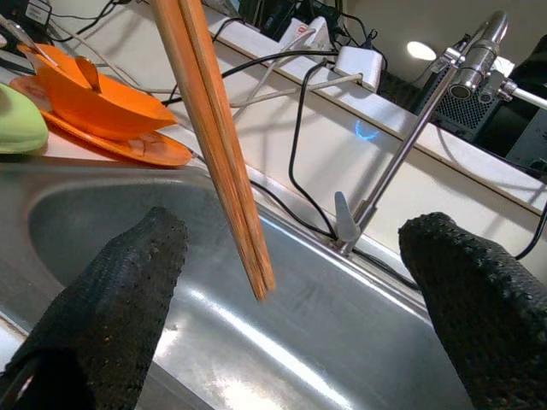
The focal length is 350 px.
How long would a straight line from the orange plate at x=138, y=146 to the surface at x=214, y=364 be in m?
Answer:
Around 0.306 meters
Depth estimate for the orange plate at x=138, y=146, please. In m, please.
Answer:
Around 0.456 meters
Depth to the surface at x=485, y=348, please. In m, please.
Answer:
Around 0.066 meters
